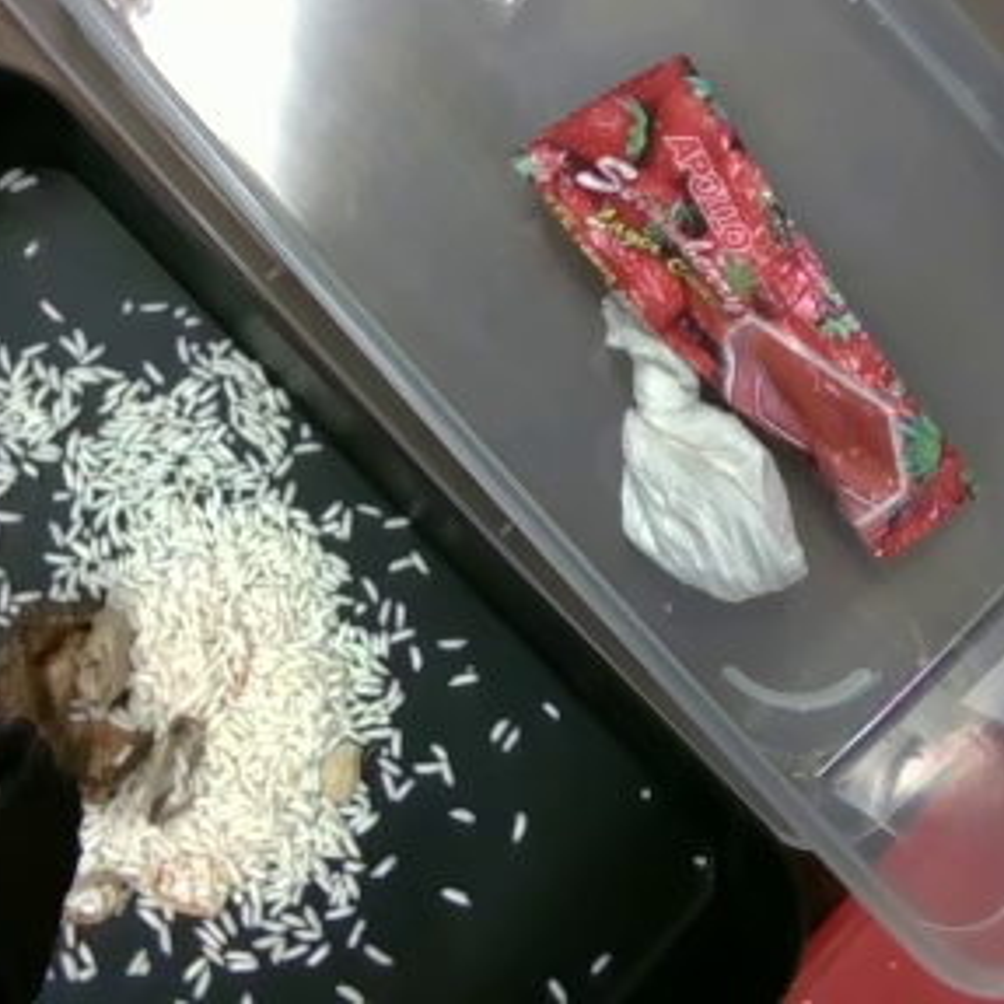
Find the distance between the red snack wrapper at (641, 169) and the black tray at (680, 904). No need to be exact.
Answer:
It comes to 18 cm.
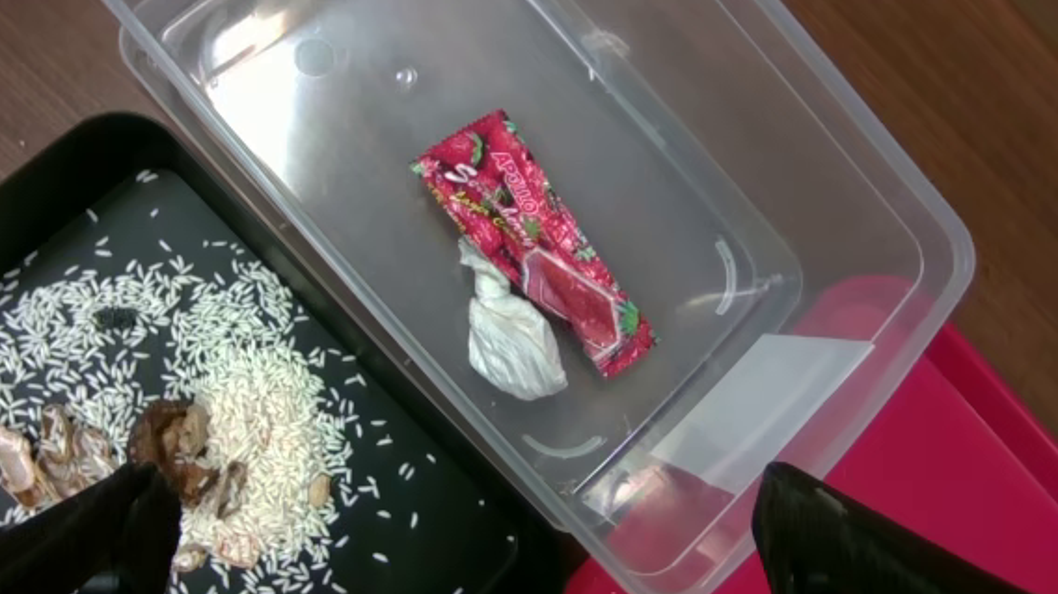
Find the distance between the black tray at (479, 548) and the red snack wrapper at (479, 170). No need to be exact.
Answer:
It comes to 17 cm.
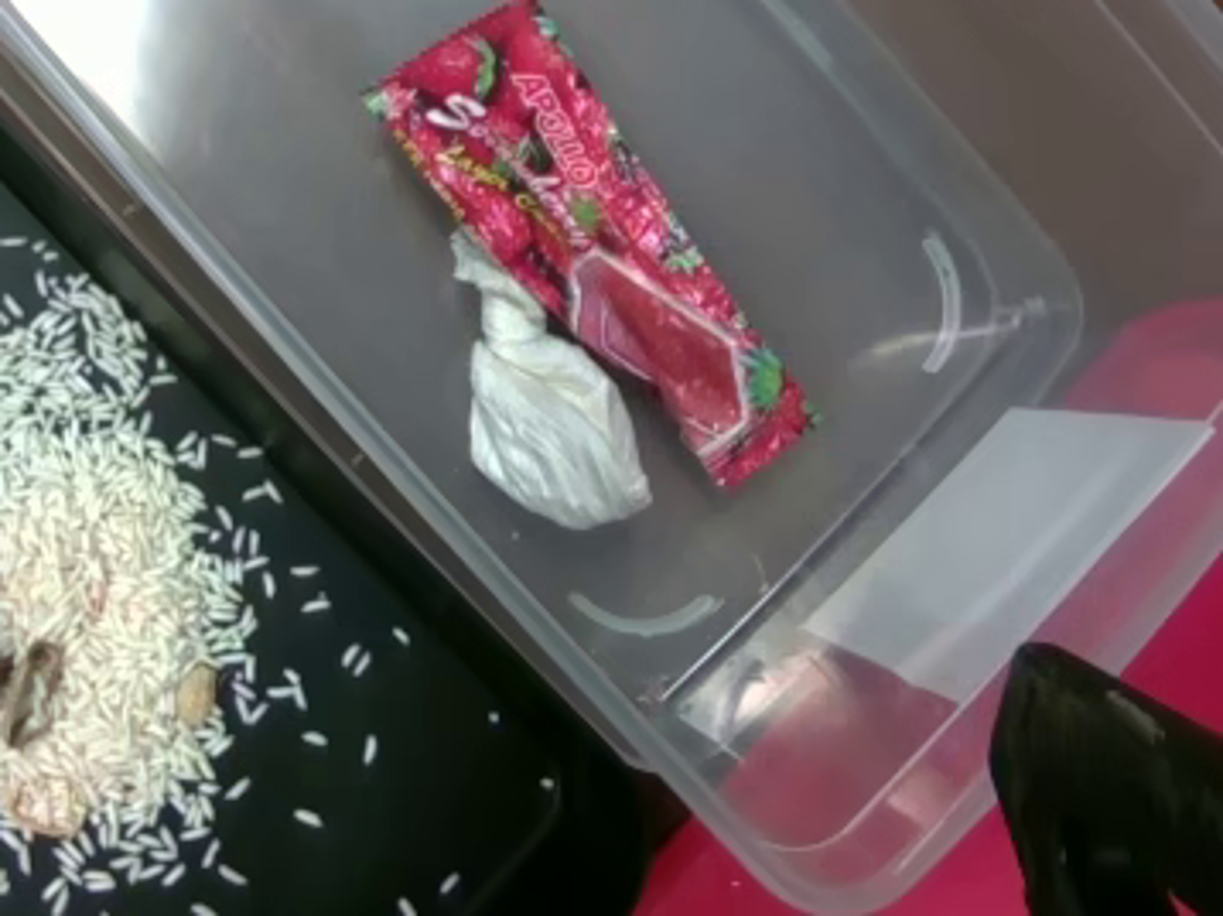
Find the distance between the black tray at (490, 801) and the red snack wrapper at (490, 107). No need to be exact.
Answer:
It comes to 17 cm.
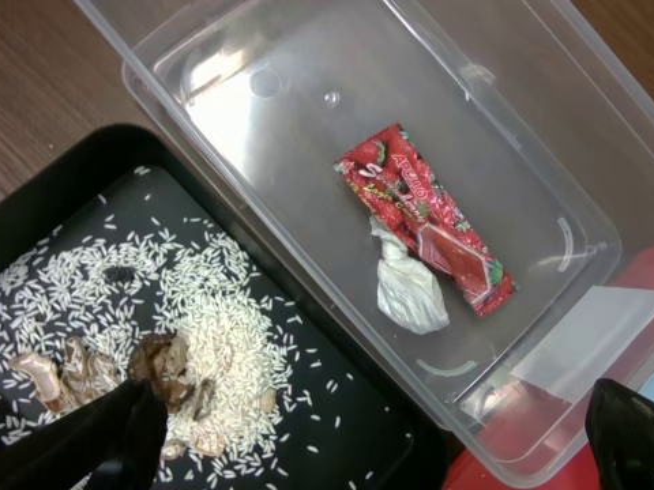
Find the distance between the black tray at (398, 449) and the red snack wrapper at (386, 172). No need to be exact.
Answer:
It comes to 18 cm.
